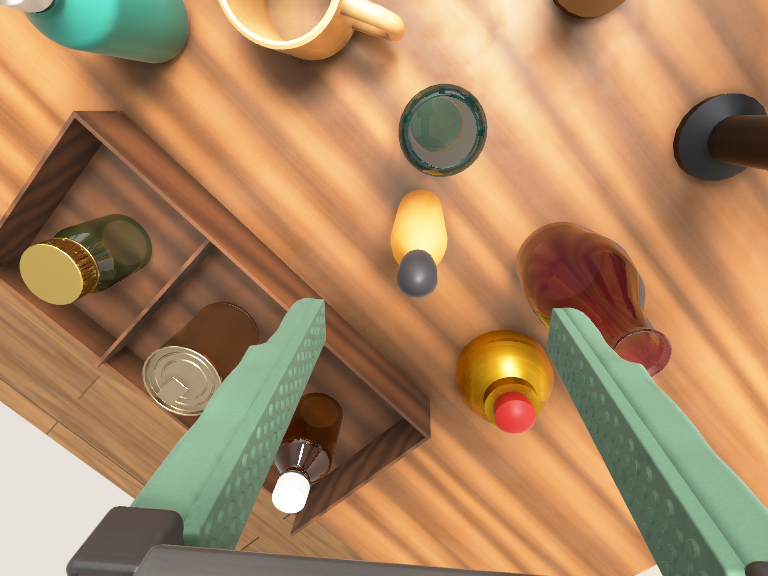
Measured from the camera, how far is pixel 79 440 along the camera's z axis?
1.50 meters

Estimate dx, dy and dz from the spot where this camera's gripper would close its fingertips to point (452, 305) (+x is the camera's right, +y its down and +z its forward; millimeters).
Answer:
(41, 2, 232)

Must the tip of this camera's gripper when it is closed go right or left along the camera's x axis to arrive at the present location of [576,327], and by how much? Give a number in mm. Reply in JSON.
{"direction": "right", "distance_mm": 42}

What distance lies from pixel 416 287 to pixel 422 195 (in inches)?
5.64

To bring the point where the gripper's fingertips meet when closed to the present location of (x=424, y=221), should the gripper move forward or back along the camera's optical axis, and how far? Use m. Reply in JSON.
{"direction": "forward", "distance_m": 0.102}

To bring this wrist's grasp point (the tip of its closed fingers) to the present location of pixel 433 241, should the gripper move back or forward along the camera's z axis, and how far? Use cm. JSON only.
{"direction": "forward", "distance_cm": 9.3}

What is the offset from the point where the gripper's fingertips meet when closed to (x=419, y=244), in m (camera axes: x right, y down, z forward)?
(0.001, -0.037, 0.085)

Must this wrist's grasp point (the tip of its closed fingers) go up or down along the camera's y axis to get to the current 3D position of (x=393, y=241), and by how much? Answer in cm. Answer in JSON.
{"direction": "up", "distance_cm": 4.1}

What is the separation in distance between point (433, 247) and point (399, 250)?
0.02m

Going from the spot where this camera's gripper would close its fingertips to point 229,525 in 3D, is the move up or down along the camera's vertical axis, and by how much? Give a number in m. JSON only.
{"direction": "down", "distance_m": 0.032}

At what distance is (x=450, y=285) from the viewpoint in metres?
0.39

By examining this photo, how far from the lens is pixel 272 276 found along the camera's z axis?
0.36 meters

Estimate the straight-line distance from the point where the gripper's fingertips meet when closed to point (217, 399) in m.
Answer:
0.08

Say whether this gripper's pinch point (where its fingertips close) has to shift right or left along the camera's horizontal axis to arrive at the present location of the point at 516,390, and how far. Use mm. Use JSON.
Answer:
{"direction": "right", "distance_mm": 86}

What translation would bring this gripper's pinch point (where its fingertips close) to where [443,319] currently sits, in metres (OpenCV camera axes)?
(0.034, 0.015, 0.237)

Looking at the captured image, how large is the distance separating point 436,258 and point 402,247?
21 millimetres

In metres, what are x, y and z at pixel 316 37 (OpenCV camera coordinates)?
(-0.038, -0.141, 0.257)

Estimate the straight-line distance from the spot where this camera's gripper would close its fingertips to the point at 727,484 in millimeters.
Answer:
97

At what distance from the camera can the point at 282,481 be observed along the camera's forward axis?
0.35 m

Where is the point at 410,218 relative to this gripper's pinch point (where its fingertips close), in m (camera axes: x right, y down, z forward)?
(-0.003, -0.055, 0.109)
